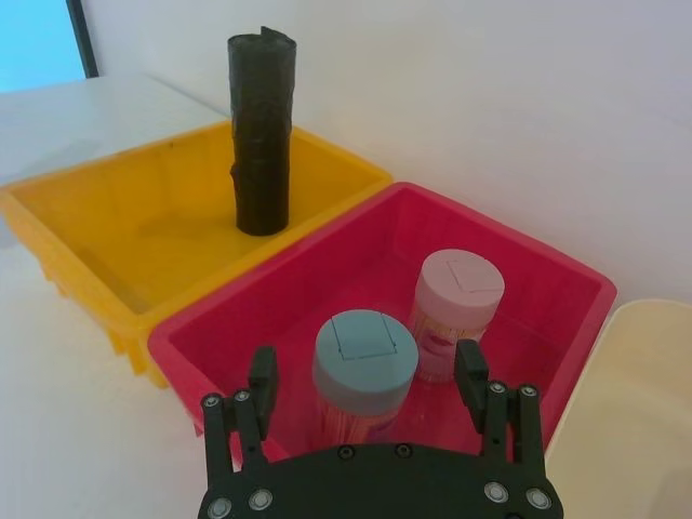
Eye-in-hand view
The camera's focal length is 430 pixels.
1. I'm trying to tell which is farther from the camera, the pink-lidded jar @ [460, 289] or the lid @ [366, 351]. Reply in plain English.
The pink-lidded jar lies farther out.
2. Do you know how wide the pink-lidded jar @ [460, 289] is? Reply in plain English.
Around 4.3 centimetres across.
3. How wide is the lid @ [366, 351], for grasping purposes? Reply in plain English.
Somewhere near 4.6 centimetres.
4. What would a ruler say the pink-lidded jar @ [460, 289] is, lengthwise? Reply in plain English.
close to 8.9 centimetres
